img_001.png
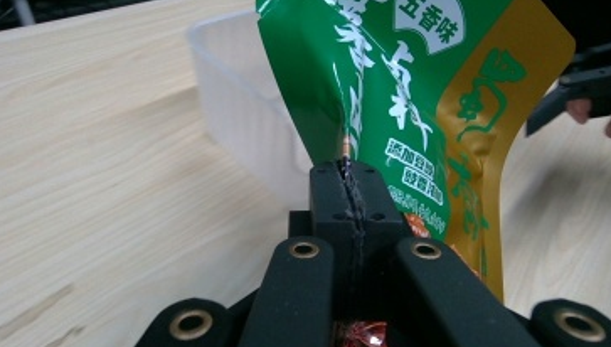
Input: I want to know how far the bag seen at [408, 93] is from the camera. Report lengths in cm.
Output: 16.1cm
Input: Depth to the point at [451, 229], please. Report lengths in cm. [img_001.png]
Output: 16.2cm
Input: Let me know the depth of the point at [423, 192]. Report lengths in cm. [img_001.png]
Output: 15.1cm
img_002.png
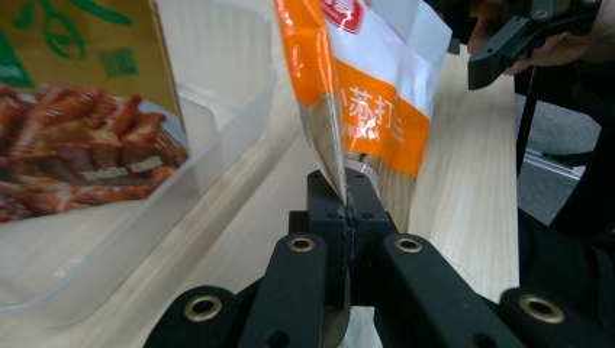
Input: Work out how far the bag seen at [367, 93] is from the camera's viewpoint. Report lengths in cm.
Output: 12.8cm
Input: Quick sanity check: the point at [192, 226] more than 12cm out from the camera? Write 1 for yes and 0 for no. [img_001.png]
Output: 1
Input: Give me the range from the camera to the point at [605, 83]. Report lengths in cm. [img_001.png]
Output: 26.0cm
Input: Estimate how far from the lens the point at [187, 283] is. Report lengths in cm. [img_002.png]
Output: 19.3cm
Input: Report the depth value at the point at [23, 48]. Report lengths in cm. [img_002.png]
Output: 13.4cm
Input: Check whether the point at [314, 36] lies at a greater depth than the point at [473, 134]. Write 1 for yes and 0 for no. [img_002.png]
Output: 0
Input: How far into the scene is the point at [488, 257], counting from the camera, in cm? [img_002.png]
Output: 22.7cm
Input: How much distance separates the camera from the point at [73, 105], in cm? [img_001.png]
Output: 31.9cm
